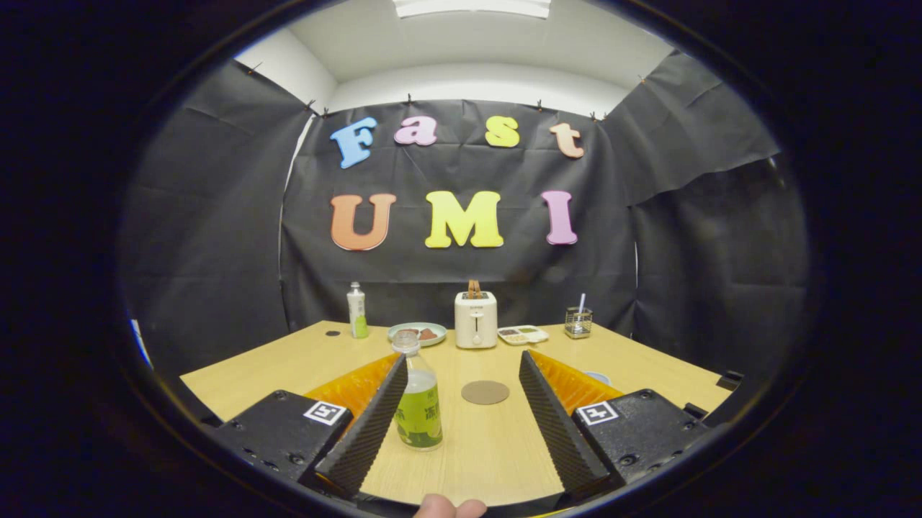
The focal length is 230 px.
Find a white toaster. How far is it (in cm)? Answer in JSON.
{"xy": [475, 310], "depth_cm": 65.2}
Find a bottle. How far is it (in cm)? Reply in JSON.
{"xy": [418, 416], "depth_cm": 20.3}
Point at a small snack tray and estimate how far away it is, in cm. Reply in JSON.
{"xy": [520, 335], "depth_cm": 71.6}
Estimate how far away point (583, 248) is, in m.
1.036
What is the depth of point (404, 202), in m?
1.005
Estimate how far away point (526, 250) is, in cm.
101.5
